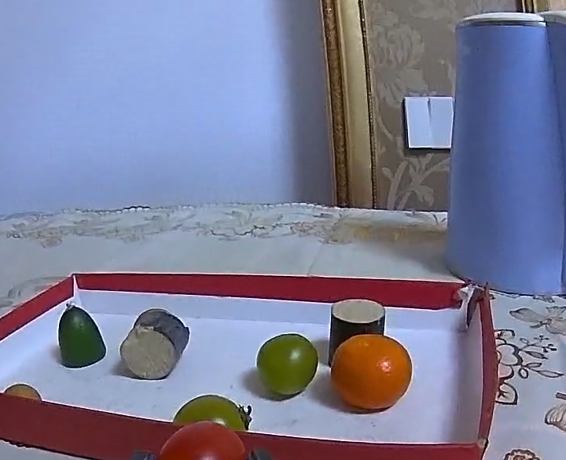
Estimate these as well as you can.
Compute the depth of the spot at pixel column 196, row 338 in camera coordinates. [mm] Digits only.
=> 402
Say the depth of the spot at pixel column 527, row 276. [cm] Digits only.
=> 46.1
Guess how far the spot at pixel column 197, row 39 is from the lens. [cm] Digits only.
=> 108.1
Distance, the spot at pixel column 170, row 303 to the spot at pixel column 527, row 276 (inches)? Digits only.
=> 11.5
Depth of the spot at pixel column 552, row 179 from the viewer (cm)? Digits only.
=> 44.2
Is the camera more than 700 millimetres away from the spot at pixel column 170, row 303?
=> No
